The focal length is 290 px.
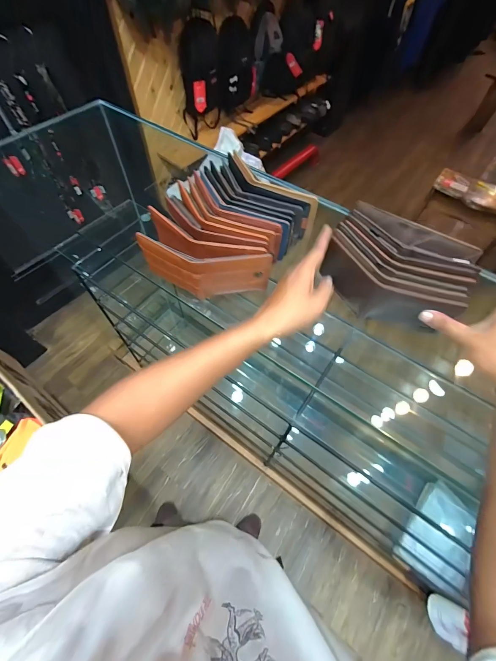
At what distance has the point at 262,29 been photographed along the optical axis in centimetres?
160.6

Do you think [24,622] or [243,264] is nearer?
[24,622]

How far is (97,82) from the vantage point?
122.5cm

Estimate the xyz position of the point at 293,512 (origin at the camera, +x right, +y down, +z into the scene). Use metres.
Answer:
(0.206, 0.823, 1.307)

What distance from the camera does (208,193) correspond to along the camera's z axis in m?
0.484

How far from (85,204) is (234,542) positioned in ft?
5.427

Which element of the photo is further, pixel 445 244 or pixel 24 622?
pixel 445 244

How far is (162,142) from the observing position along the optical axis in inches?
63.23

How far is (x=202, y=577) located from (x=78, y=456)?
0.192 meters

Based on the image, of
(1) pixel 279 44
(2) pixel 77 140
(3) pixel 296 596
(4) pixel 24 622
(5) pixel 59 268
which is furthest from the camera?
(1) pixel 279 44

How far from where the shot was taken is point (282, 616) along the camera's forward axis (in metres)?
0.312

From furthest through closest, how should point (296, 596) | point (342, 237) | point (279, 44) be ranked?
point (279, 44) > point (342, 237) > point (296, 596)

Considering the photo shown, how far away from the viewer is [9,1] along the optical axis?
0.940 m

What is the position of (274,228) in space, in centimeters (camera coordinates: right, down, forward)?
(4.2, -16.4, 46.4)

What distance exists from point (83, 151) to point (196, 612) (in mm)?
1703

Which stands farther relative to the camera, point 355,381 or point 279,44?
point 279,44

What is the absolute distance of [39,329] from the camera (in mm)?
1703

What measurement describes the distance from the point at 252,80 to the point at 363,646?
9.376 ft

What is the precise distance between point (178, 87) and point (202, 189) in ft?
4.921

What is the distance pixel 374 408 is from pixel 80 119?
6.102 ft

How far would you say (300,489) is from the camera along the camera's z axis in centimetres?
131.2

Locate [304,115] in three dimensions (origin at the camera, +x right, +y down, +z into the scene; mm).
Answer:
(455, -1736, 2328)

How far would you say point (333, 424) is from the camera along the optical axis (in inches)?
55.64
